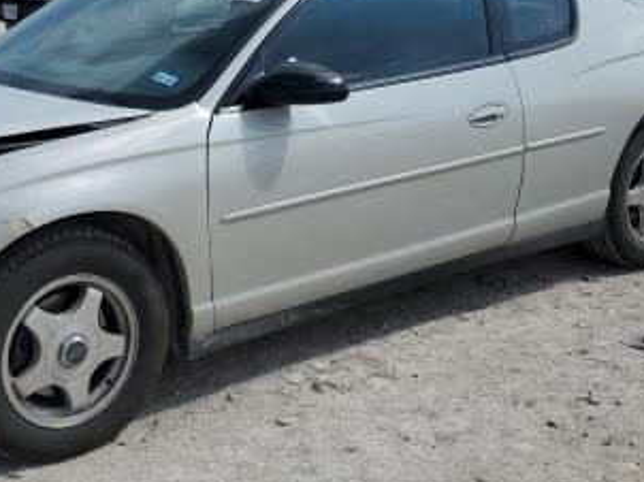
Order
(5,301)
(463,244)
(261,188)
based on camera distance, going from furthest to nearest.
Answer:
(463,244) > (261,188) > (5,301)

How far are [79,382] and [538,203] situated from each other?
2165 millimetres

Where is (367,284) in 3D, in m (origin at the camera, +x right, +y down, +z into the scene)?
(0.16, 0.16, 4.29)

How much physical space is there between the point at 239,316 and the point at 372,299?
0.67 meters

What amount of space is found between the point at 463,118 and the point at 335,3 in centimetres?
67

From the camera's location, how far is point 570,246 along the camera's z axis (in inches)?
221

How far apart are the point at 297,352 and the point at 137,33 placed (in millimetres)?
1339

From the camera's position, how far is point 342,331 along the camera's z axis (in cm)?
466

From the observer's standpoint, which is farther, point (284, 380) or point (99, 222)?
point (284, 380)

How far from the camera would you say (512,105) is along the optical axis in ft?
15.1

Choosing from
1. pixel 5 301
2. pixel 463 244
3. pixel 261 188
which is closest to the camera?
pixel 5 301

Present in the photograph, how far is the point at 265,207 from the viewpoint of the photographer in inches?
151

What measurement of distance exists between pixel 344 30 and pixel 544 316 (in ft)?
5.00

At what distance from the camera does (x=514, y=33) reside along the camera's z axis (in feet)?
15.6

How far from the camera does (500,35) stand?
470cm

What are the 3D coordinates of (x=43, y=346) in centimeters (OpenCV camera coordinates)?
(-82, 31, 337)

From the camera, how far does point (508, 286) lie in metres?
5.27

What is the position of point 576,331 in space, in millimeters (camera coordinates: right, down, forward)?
(993, 353, 4767)

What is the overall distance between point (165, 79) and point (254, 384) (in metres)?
1.13

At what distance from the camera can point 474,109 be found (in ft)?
14.7

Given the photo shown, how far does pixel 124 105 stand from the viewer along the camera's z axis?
3.74m

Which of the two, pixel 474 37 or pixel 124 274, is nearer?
pixel 124 274
